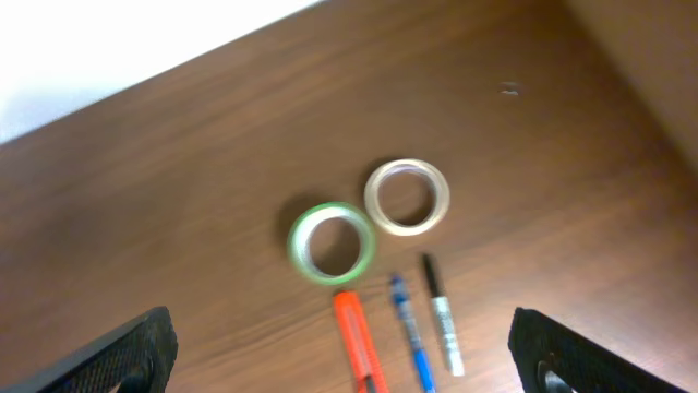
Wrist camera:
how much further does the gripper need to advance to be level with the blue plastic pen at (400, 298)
25.9 cm.
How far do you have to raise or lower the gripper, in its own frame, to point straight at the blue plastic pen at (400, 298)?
21.4 cm down.
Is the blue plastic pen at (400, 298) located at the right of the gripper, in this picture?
Yes.
